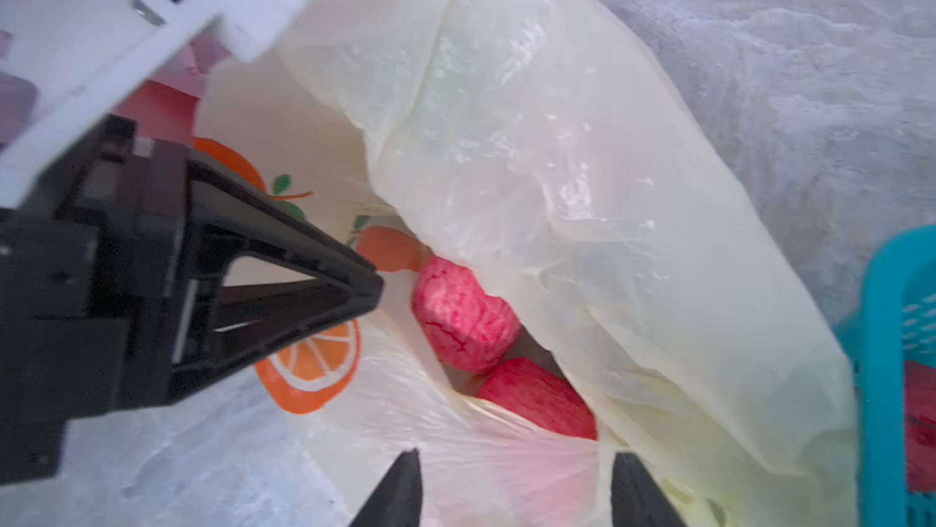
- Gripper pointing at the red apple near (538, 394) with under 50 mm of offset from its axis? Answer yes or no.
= no
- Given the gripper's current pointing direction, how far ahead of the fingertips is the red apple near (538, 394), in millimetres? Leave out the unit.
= 96
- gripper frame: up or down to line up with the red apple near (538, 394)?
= down
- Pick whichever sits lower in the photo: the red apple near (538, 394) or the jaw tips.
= the jaw tips
